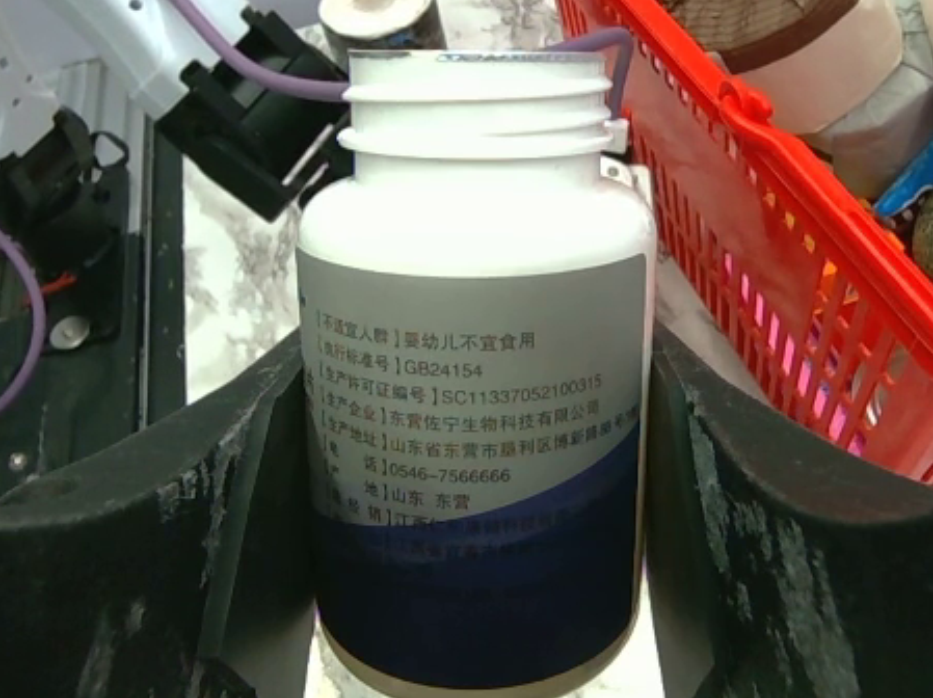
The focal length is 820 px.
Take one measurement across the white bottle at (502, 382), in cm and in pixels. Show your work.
Real size ≈ 4.5 cm
Opposite edges: (308, 382), (645, 382)
Size in pixels = 645 - 308 = 337 px
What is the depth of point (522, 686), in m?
0.108
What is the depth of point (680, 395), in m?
0.105
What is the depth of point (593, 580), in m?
0.109
